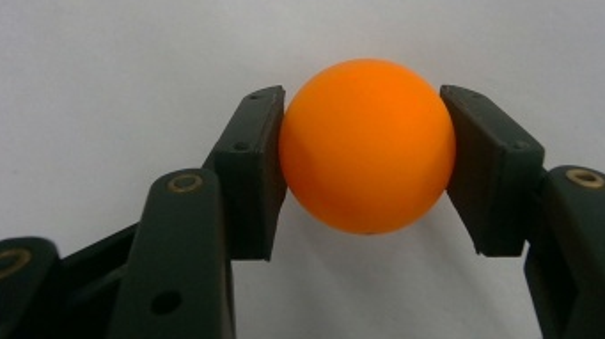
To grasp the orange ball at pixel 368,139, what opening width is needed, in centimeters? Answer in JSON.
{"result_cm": 4.2}
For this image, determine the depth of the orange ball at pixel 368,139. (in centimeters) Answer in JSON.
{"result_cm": 8.6}
